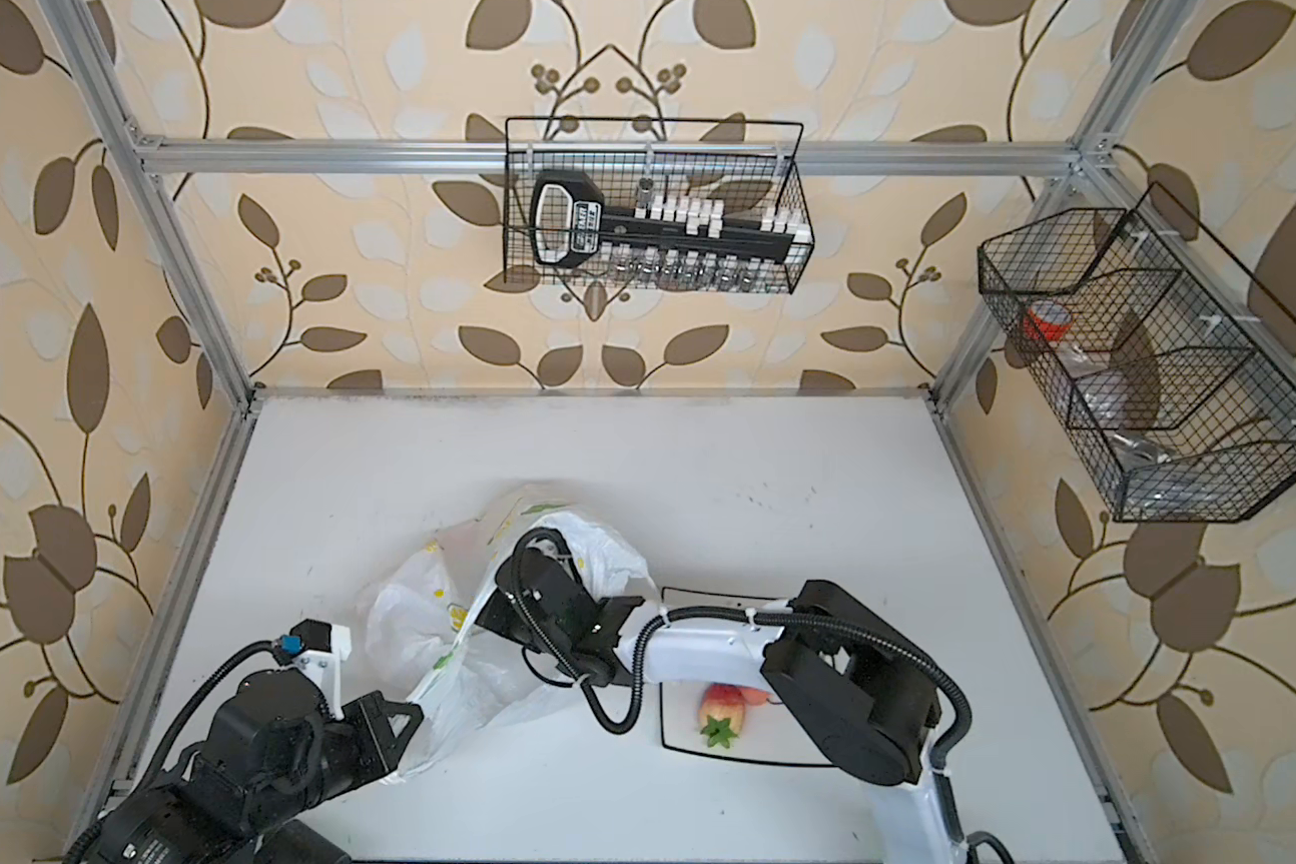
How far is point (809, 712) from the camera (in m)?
0.514
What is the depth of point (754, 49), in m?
0.853
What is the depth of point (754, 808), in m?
0.828
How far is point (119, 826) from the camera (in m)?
0.473
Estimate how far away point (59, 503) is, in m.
0.830
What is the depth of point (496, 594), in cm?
74.8
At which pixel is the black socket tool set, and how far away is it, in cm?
(571, 226), 86.3 cm
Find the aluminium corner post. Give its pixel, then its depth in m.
(973, 348), 1.172 m
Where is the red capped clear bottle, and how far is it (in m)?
(1051, 319), 0.892 m
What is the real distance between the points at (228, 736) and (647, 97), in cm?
81.7
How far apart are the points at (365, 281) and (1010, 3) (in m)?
0.865
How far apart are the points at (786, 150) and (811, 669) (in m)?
0.679
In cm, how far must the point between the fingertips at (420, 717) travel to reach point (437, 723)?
4.8
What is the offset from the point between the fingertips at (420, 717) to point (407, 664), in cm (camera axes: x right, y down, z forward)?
-3.0, -2.6, 9.3
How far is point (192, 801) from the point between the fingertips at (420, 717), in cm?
22.5
